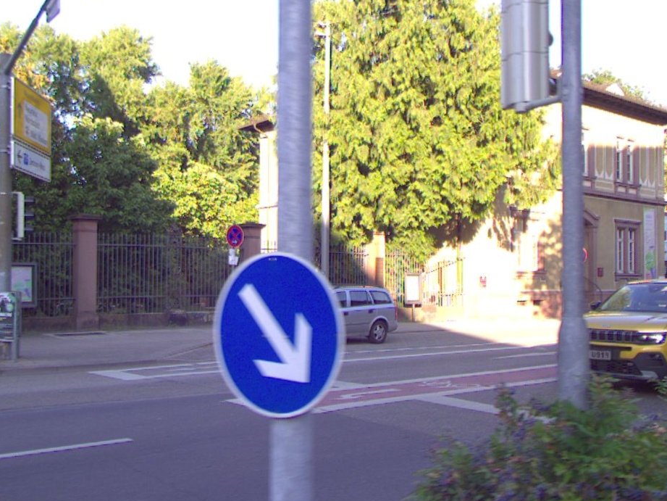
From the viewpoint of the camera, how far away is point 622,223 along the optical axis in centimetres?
3883

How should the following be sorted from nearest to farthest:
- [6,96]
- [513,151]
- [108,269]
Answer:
1. [6,96]
2. [108,269]
3. [513,151]

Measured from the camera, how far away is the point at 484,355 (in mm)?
14433

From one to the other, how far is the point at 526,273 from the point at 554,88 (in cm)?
2982

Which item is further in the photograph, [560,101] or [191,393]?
[191,393]

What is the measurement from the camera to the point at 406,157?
26019mm

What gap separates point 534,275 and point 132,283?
61.8ft

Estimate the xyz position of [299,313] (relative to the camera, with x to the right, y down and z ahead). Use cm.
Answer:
(-12, 21, 246)

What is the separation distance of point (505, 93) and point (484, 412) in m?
4.73

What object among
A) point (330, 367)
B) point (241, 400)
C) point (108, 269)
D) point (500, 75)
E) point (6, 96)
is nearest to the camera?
point (330, 367)

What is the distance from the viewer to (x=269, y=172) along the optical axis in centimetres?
4039

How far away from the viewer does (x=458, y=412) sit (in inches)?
315

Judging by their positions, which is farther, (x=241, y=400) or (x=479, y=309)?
(x=479, y=309)

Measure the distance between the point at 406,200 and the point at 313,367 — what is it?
24.6 m

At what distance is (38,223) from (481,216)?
59.1 ft

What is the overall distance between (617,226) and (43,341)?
31533 millimetres

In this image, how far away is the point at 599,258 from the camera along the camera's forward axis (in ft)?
121

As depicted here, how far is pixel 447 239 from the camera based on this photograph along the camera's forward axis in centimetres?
3097

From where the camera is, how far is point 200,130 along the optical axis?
54936 millimetres

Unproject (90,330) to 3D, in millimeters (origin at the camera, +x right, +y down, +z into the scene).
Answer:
(-6283, 1994, 17851)

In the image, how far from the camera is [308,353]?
2.45 m

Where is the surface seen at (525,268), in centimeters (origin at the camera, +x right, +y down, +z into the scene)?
(839, 79, 3260)

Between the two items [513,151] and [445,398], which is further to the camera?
[513,151]
